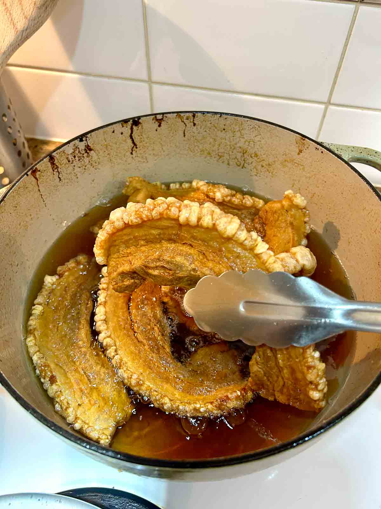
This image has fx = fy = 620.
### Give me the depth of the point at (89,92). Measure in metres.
0.522 metres

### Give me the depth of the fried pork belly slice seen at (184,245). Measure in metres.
0.399 metres

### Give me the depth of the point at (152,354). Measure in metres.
0.420 metres

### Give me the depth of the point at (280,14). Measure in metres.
0.443 metres

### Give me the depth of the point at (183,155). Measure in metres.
0.492 metres

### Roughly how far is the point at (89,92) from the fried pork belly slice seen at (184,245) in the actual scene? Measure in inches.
7.8 inches

